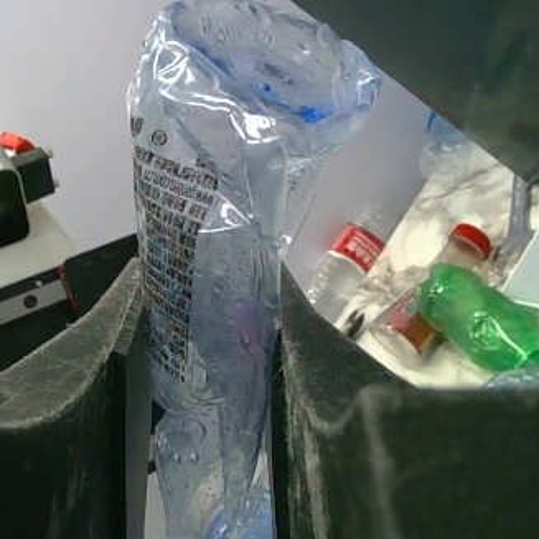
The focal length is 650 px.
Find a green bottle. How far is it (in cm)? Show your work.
Pixel: (492, 328)
Edges: (476, 363), (515, 304)
Apparent span = sqrt((515 - 476)^2 + (363 - 304)^2) = 71 px
Physical span: about 5.6 cm
Depth = focal length * physical span / apparent span = 650 * 5.6 / 71 = 51.3 cm
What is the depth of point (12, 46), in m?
0.806
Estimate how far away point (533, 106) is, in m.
0.528
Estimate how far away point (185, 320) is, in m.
0.116
